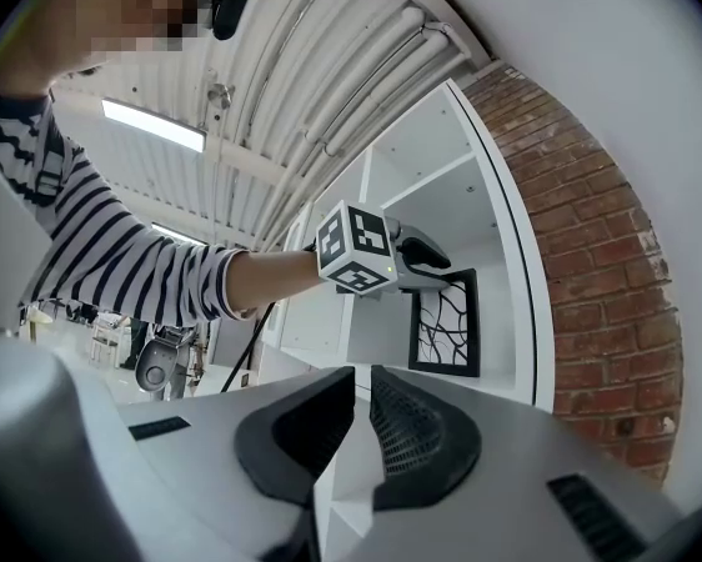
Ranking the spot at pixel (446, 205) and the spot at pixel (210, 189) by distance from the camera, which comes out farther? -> Given the spot at pixel (446, 205) and the spot at pixel (210, 189), the farther one from the lens is the spot at pixel (210, 189).
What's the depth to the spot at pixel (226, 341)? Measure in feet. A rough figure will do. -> The depth of the spot at pixel (226, 341) is 8 ft.
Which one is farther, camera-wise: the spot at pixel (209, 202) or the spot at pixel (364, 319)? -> As for the spot at pixel (209, 202) and the spot at pixel (364, 319), the farther away is the spot at pixel (209, 202).
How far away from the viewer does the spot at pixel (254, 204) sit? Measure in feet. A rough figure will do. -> The range from the camera to the spot at pixel (254, 204) is 8 ft.
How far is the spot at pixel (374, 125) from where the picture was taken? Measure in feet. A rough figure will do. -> The distance from the camera to the spot at pixel (374, 125) is 3 ft.
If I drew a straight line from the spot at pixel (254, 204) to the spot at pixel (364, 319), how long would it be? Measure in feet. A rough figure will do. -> Measured point to point, the spot at pixel (254, 204) and the spot at pixel (364, 319) are 9 ft apart.
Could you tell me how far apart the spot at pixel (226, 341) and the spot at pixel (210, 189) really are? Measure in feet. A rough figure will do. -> distance from the spot at pixel (226, 341) to the spot at pixel (210, 189) is roughly 7 ft
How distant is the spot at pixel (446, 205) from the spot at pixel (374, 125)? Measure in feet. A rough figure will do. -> Taking depth into account, the spot at pixel (374, 125) and the spot at pixel (446, 205) are 3 ft apart.
